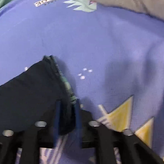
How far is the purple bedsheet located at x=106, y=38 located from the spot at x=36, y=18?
25.7cm
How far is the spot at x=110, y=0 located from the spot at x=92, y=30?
14.5cm
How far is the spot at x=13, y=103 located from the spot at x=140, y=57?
21.4cm
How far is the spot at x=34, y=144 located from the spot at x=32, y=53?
20.8cm
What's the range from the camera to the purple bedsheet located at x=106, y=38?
19.3cm
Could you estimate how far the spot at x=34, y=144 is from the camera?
5.6cm
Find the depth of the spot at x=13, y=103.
15.4cm
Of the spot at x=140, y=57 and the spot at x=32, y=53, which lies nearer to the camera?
The spot at x=140, y=57
